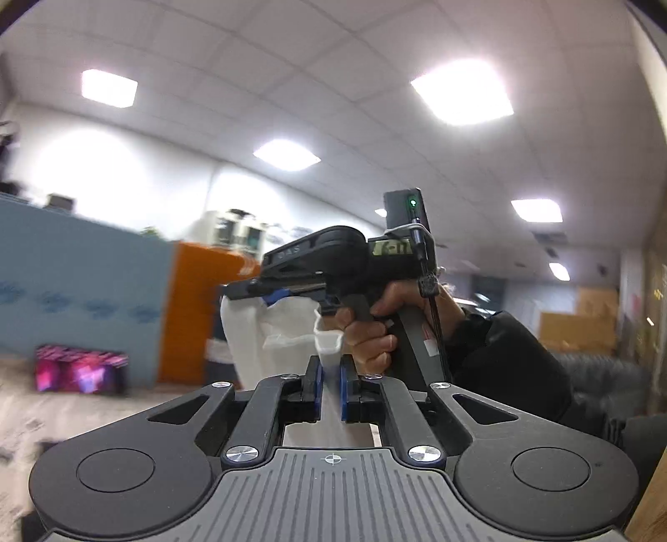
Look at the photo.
**I need to know which of pixel (351,55) and pixel (206,226) is farther from the camera.**
pixel (206,226)

**Could you check which is nearer to the camera, pixel (302,65) or pixel (91,222)?**
pixel (91,222)

**Let me know the depth of pixel (148,167). (in m)**
roughly 3.2 metres

**how far pixel (302,65) from pixel (148,167)
(in m)**
roughly 2.5 metres

**Along the viewing direction, how far away is pixel (186,234)? (in m)**
roughly 3.6 metres

**From pixel (351,55), how far is pixel (206,226)? (in m)**
roughly 2.7 metres

